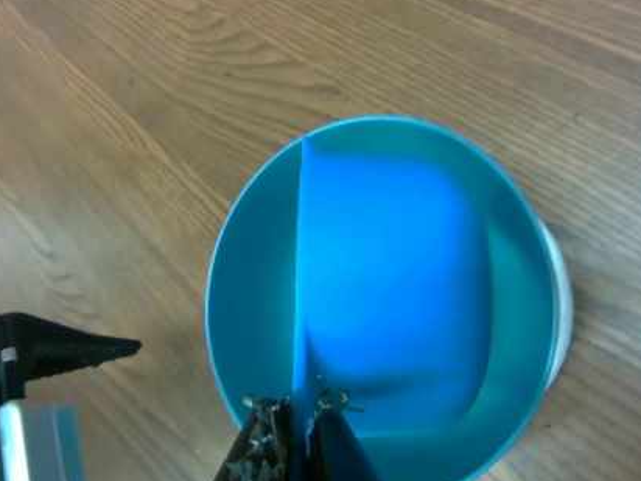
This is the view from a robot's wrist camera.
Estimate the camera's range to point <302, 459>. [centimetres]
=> ~7.5cm
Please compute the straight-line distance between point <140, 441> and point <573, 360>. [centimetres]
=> ~33.2cm
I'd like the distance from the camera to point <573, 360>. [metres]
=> ~0.266m
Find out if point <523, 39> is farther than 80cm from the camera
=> Nope
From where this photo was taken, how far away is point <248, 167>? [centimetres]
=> ~39.4cm
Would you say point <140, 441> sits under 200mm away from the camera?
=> Nope
